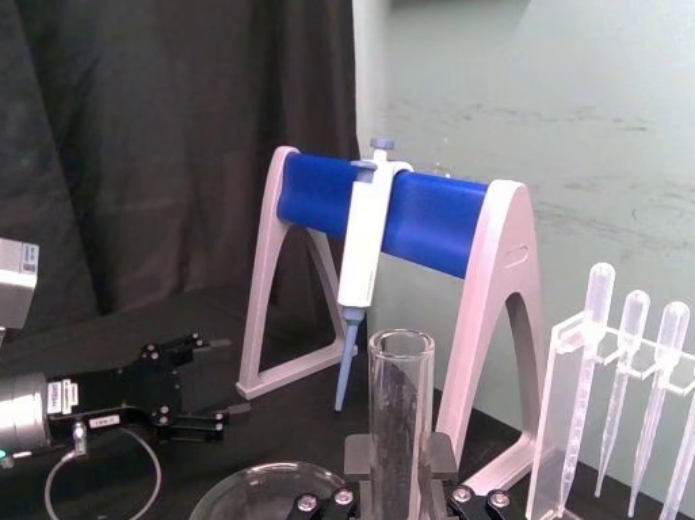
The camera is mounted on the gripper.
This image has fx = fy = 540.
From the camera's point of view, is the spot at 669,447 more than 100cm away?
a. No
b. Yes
a
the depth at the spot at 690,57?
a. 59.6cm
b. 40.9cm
a
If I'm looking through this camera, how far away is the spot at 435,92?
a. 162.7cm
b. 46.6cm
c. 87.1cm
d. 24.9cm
c
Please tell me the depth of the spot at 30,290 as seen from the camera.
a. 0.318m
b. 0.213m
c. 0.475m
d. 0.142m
a
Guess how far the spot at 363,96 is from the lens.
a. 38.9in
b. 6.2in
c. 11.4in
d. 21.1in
a
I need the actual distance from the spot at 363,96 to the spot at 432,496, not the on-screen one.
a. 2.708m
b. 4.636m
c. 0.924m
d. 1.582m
c
